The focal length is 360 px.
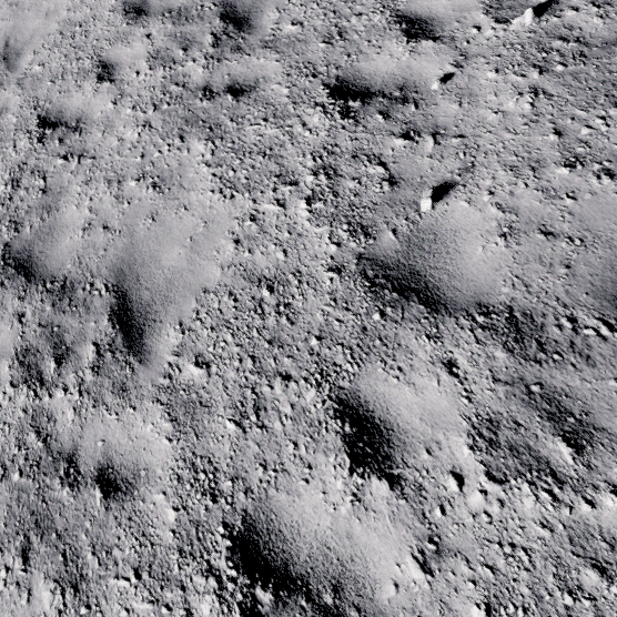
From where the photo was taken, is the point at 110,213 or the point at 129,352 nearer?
the point at 129,352

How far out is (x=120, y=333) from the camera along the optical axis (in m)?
3.28

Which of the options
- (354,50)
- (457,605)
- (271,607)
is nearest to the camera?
(457,605)

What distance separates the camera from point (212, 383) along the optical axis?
2.85m

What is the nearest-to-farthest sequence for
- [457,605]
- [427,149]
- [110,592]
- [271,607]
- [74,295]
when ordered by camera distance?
[457,605] → [271,607] → [110,592] → [427,149] → [74,295]

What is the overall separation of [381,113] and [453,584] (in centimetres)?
373

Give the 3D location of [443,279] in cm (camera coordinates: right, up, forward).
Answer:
(102, 22, 265)

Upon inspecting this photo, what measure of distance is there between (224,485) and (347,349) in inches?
51.9

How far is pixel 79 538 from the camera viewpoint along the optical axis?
267 cm

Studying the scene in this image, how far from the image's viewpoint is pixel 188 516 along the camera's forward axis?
8.24 feet

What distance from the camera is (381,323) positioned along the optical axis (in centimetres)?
265

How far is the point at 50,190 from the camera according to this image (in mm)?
4357

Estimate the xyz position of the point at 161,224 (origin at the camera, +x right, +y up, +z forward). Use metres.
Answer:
(-1.48, 0.84, 3.66)

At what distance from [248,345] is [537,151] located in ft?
9.23

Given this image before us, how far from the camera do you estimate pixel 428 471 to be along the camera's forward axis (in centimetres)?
221

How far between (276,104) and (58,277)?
293 centimetres

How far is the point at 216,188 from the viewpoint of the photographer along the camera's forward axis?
3637 millimetres

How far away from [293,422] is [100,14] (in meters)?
6.81

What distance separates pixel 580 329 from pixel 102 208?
4.56 m

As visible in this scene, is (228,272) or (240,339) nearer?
(240,339)

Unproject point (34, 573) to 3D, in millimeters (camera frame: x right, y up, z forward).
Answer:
(-2042, -1983, 2659)

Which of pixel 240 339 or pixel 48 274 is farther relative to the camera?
pixel 48 274

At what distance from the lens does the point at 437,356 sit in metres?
2.45
